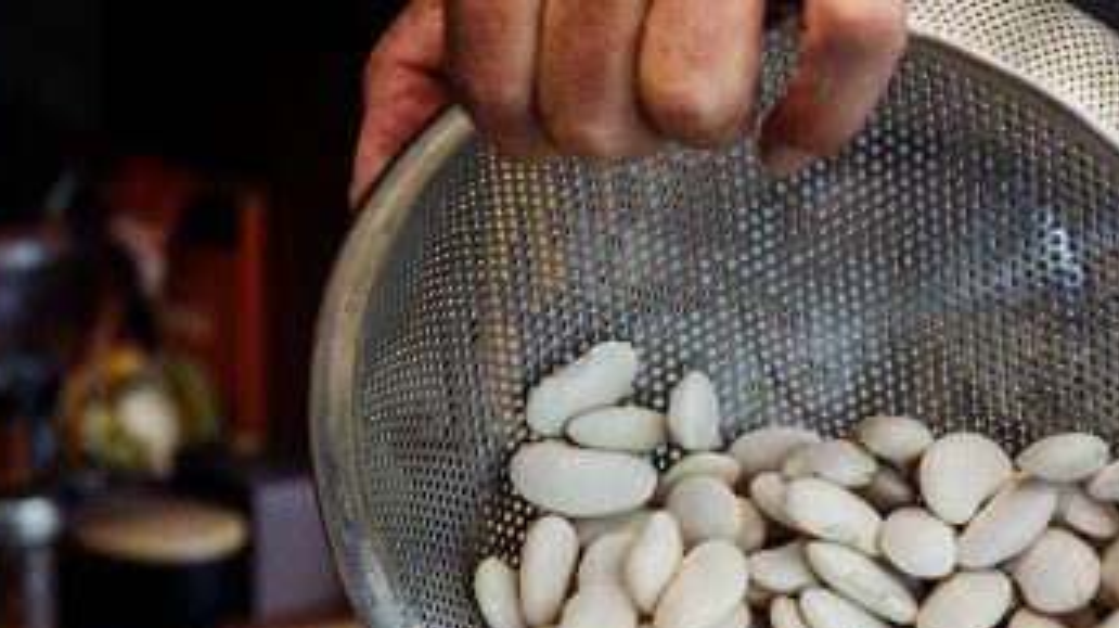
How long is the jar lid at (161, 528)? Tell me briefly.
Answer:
close to 0.07 meters
